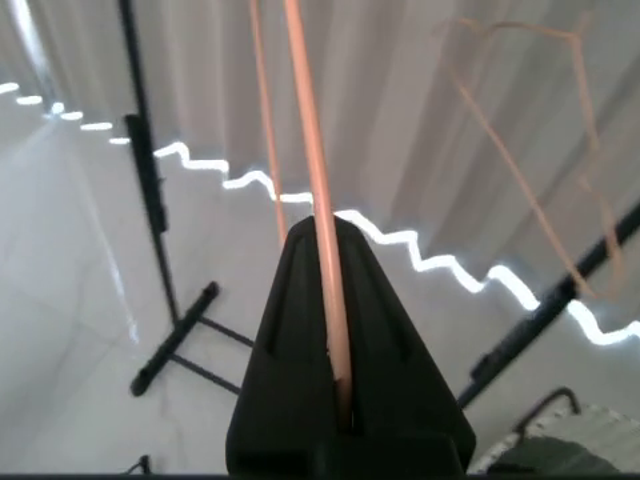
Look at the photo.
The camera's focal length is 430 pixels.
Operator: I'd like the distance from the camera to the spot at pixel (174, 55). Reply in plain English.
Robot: The spot at pixel (174, 55) sits about 1.38 m away.
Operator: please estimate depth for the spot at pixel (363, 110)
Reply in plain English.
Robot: 1.27 m.
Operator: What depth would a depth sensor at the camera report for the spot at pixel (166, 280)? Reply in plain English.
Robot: Roughly 1.04 m.
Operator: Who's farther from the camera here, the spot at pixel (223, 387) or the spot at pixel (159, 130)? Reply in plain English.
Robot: It's the spot at pixel (159, 130).
